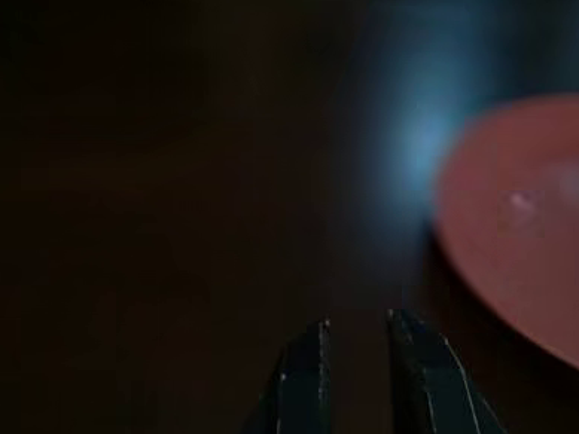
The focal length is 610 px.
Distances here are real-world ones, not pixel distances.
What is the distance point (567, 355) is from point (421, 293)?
0.068m

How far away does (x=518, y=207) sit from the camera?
0.906ft

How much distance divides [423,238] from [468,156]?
5.2cm

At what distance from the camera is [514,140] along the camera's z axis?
1.025 feet

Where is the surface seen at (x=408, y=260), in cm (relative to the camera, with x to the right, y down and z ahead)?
(5.3, 2.0, 26.9)

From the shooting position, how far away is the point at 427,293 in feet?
0.833

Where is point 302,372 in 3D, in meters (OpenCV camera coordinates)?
(0.002, 0.022, 0.085)

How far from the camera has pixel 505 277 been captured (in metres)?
0.238

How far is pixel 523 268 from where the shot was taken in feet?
0.806

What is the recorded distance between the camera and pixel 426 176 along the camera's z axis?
316 millimetres

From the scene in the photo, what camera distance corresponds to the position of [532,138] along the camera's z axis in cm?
31.4

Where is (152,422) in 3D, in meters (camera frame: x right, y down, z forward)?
(-0.048, 0.072, 0.210)

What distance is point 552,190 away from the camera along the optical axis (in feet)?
0.950

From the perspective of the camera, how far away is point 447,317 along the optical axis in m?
0.244
